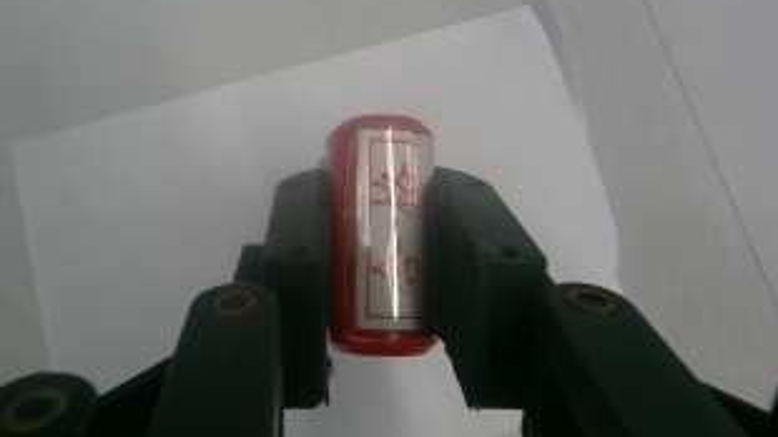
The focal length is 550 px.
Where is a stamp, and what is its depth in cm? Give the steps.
Pixel: (380, 249)
Opposite edges: (380, 116), (380, 355)
Apparent size = 355 - 116 = 239 px
Physical size: about 4.2 cm
Distance = focal length * physical size / apparent size = 550 * 4.2 / 239 = 9.7 cm
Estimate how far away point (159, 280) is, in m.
0.138
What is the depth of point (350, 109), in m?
0.148
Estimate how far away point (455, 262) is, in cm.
8.6
